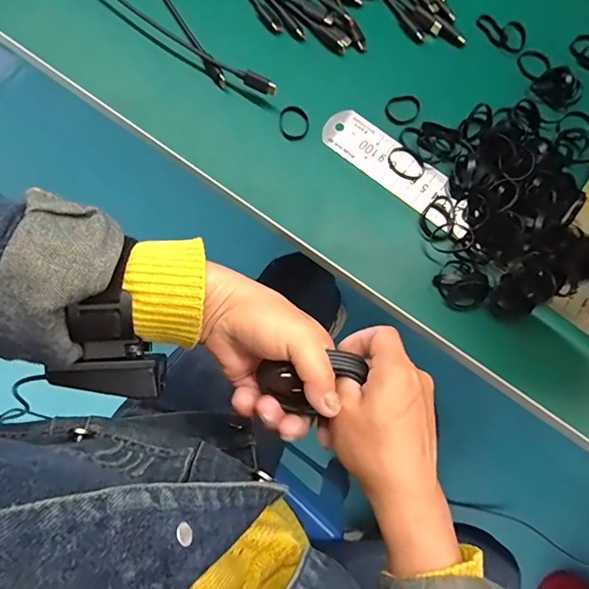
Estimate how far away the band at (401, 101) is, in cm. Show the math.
Edges: (384, 109), (420, 109)
Physical size ≈ 2.9 cm
Size in pixels = 420 - 384 = 36 px
Focal length ≈ 440 px
Depth = focal length * physical size / size in pixels = 440 * 2.9 / 36 = 35.4 cm
